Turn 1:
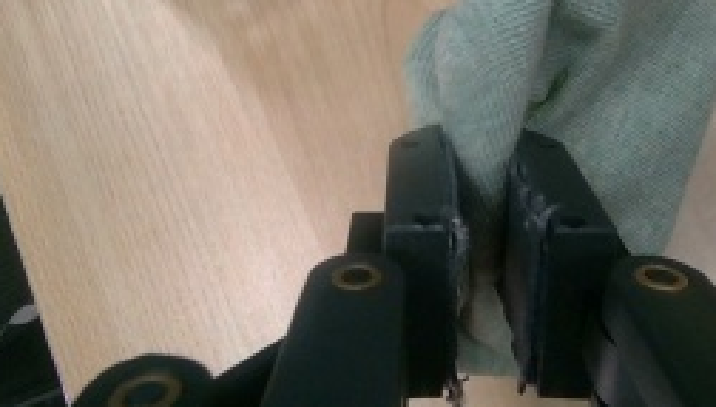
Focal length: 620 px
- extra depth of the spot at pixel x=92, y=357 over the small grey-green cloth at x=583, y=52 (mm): 76
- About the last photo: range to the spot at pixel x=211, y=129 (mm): 177
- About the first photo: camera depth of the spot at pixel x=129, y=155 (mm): 180
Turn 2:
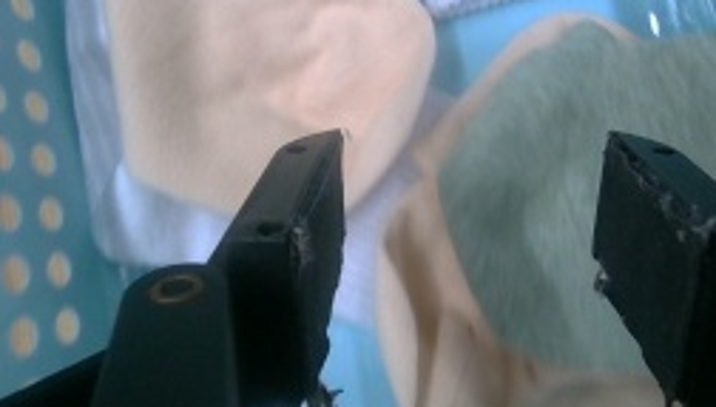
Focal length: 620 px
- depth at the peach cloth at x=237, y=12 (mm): 164
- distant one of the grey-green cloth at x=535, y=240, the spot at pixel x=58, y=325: spot at pixel x=58, y=325
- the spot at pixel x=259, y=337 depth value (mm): 77
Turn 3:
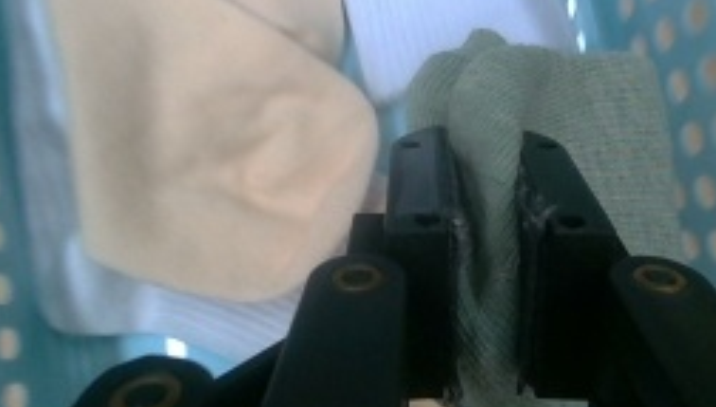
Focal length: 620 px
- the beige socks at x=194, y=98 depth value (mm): 178
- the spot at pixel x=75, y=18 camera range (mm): 166
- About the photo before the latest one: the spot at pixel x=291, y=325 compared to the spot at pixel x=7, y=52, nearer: spot at pixel x=291, y=325
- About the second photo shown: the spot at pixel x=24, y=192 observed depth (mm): 165
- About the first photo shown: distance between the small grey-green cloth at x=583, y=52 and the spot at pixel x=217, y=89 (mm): 110
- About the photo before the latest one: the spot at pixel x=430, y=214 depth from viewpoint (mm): 163
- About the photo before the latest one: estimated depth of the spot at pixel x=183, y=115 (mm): 164
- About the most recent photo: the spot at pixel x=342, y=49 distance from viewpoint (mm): 195
